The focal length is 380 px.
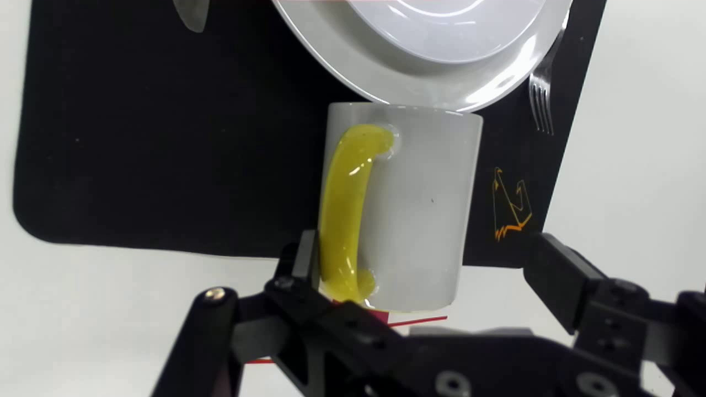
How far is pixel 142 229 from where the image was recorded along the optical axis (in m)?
0.200

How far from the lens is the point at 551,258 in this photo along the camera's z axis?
14.2cm

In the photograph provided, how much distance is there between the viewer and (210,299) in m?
0.105

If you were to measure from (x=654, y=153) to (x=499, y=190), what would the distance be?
0.740 ft

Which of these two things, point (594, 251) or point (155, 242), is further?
point (594, 251)

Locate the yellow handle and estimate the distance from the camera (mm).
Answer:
(343, 213), 156 mm

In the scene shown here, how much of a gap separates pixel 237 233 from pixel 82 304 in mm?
85

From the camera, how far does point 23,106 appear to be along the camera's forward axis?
0.553 ft

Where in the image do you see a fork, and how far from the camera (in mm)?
(540, 91), 301 mm

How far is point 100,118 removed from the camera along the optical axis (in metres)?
0.182

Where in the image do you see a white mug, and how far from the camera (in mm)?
(422, 209), 169 mm

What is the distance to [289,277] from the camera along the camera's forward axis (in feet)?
0.390

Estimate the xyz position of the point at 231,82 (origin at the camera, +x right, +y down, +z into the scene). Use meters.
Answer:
(-0.062, -0.062, 0.203)

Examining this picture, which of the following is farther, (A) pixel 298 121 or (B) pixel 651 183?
(B) pixel 651 183

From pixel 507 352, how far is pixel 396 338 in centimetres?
2.4

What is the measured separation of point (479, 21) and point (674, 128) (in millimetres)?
323

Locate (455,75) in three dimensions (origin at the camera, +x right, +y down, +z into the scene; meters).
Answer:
(0.067, -0.076, 0.235)

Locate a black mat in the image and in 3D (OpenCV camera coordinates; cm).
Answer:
[165,154], at (-9.5, -2.3, 19.7)

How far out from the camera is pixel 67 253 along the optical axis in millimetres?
188

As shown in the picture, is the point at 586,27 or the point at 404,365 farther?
the point at 586,27

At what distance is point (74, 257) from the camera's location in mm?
190
